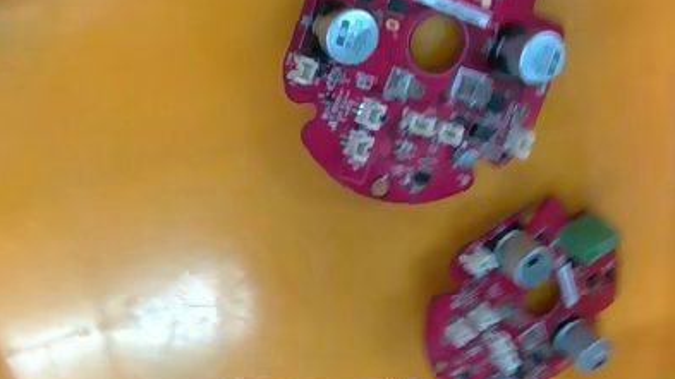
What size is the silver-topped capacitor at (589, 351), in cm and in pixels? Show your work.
Actual size ≈ 2.4 cm
Edges: (561, 326), (605, 366)
Apparent size = √((605 − 561)² + (366 − 326)²) = 59 px
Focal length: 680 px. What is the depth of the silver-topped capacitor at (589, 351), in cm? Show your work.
Depth = focal length × actual size ÷ apparent size = 680 × 2.4 ÷ 59 = 27.7 cm
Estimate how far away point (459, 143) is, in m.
0.219
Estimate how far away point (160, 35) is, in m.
0.207
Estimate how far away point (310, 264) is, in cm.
25.5
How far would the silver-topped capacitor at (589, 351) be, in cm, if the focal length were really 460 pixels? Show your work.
Depth = focal length × actual size ÷ apparent size = 460 × 2.4 ÷ 59 = 18.7 cm
